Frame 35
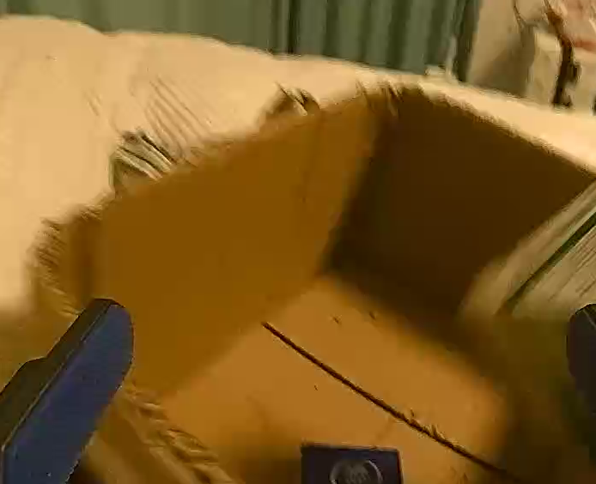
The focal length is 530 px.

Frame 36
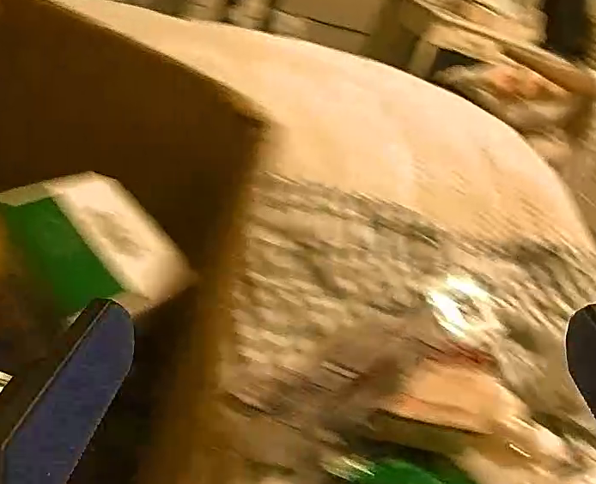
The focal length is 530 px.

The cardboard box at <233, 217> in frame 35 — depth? 24.8 centimeters
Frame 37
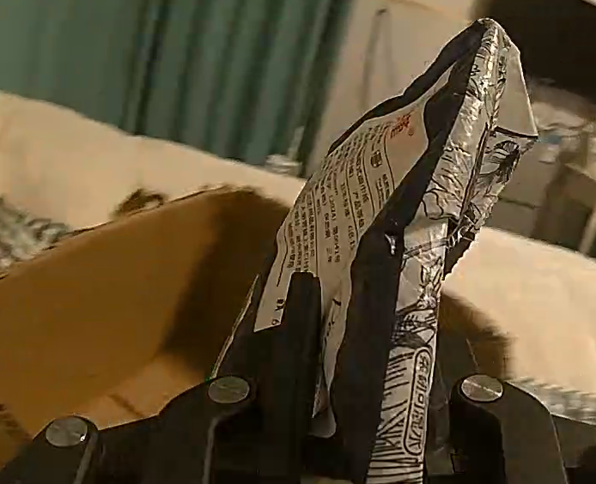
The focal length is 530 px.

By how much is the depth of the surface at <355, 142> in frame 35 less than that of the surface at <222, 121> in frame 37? 199.0 centimeters
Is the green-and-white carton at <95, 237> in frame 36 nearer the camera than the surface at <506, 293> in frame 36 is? yes
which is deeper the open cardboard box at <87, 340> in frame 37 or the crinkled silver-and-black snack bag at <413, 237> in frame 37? the open cardboard box
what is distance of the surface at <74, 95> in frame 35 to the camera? 51.9 centimeters
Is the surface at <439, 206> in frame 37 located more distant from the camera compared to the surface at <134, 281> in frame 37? no
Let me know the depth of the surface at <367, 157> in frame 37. 11.7 centimeters
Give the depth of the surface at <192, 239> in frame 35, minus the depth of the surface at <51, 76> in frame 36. -7.5 centimeters
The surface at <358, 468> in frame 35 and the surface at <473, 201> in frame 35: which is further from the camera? the surface at <473, 201> in frame 35
